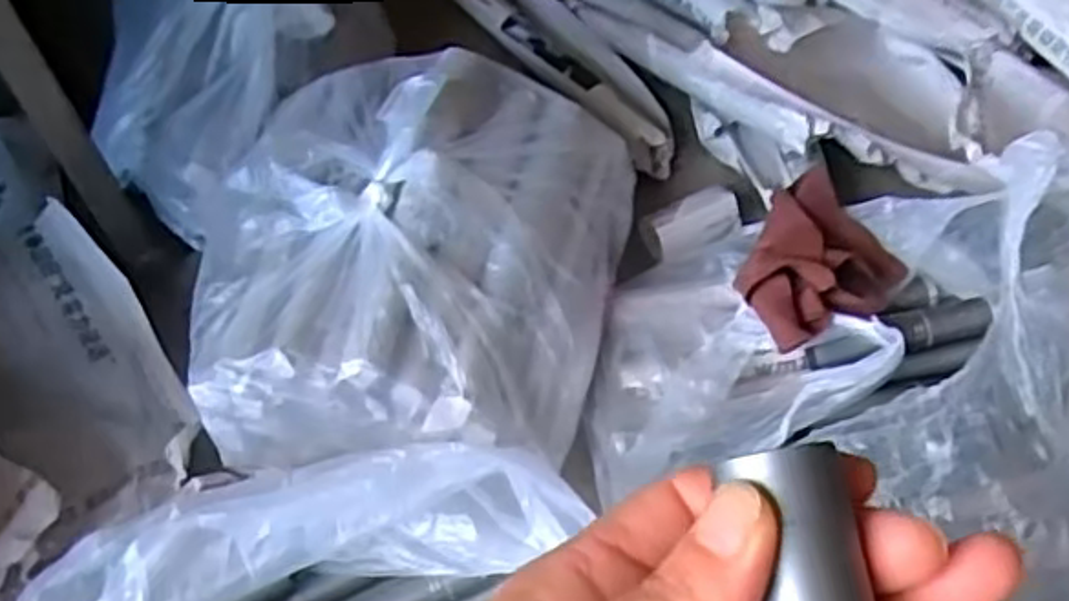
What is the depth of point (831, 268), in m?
0.692
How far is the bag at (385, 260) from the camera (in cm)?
72.3
